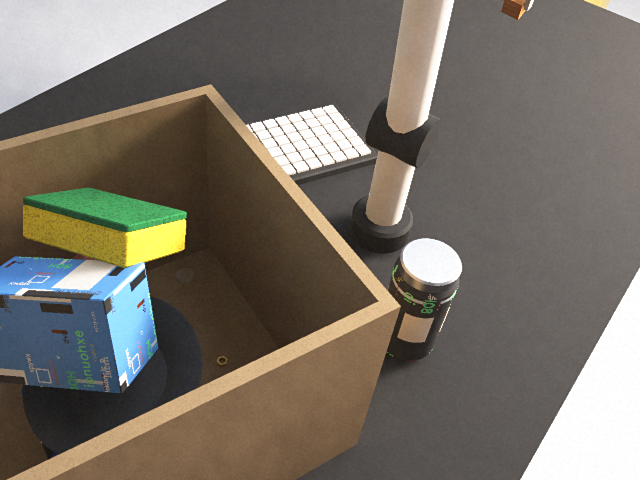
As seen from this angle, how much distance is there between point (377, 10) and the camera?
1.221m

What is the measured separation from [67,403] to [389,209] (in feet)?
1.329

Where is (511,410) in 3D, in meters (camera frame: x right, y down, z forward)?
(0.196, 0.175, 0.696)

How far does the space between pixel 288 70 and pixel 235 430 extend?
2.330 ft

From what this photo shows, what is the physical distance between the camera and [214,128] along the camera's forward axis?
2.132 ft

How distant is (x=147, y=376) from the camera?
1.856ft

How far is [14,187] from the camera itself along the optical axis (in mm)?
590

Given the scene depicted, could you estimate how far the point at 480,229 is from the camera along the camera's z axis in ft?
2.852

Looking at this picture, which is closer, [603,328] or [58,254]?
[58,254]

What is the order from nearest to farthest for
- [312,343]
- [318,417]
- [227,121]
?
[312,343]
[318,417]
[227,121]

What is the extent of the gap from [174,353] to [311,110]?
1.653 feet

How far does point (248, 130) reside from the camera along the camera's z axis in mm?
609

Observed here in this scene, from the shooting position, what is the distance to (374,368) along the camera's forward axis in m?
0.546

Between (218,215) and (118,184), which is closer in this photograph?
(118,184)

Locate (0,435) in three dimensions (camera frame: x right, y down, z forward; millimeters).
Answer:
(-291, 178, 619)

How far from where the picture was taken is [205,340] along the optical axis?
71.0 cm

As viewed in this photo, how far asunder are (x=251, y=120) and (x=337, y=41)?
0.867 ft
